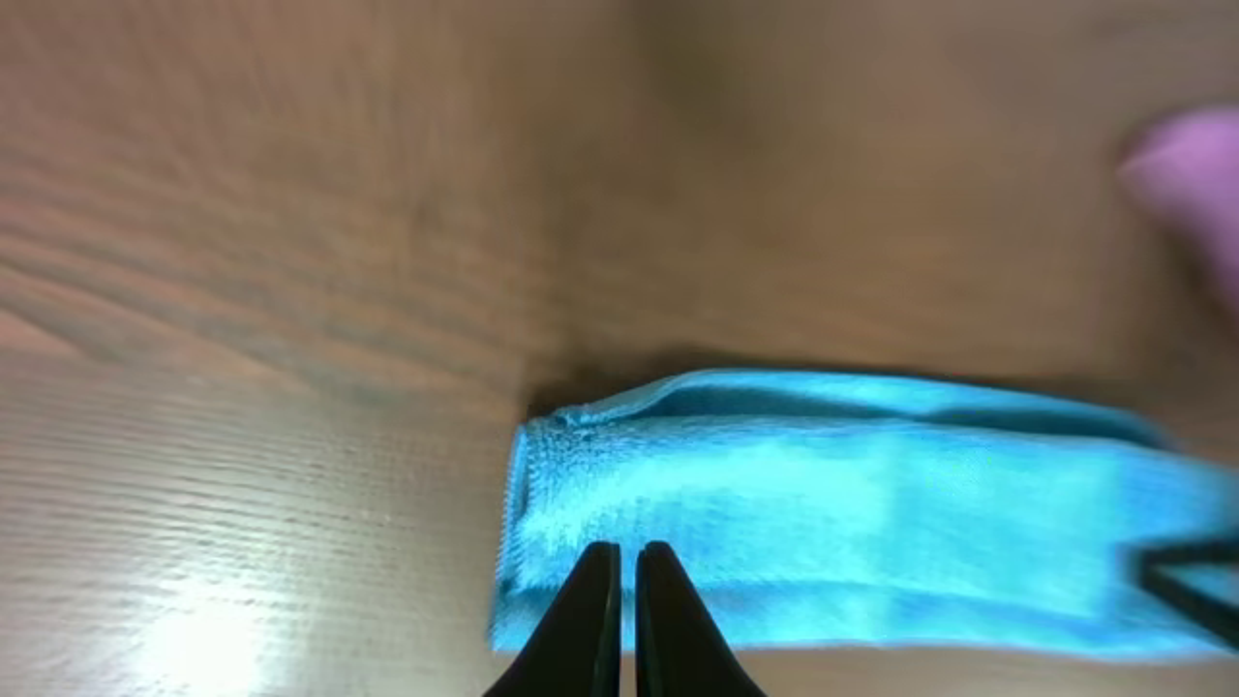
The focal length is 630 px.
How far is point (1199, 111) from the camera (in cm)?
36.7
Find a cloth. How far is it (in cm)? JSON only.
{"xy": [887, 512], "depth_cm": 29.2}
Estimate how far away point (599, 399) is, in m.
0.26
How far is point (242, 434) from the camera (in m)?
0.22
